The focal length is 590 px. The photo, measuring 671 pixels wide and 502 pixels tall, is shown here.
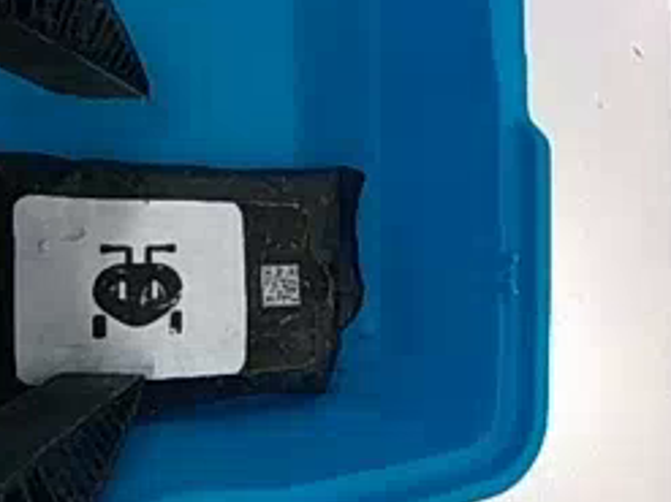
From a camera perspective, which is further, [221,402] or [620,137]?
[620,137]

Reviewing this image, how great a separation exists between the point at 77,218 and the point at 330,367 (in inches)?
3.90

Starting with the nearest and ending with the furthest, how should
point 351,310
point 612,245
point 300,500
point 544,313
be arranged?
point 300,500, point 544,313, point 351,310, point 612,245

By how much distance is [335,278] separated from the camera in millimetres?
216

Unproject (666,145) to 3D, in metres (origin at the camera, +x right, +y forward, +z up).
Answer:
(0.194, 0.335, 0.062)

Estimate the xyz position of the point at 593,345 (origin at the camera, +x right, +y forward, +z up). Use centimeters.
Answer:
(13.8, 30.9, -5.1)

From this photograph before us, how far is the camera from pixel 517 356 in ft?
0.644

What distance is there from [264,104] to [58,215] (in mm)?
97

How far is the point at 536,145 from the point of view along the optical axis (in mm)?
196

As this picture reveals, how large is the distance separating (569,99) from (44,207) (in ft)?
0.829

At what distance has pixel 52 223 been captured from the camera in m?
0.168

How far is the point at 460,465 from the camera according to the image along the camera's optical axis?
0.187 metres

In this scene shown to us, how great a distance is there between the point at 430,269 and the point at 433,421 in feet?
0.183

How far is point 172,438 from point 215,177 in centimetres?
8.2

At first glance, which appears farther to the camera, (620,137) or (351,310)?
(620,137)

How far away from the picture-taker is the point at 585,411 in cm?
30.7

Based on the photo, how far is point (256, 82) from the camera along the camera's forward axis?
0.771 ft

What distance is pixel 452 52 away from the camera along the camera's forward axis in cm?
21.4

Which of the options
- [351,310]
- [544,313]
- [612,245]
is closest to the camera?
[544,313]

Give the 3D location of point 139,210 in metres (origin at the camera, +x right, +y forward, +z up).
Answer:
(-0.058, 0.178, 0.012)

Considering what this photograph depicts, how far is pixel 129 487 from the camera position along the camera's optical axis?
14.8 centimetres

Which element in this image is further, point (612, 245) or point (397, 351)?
point (612, 245)

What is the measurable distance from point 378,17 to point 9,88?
0.463 ft
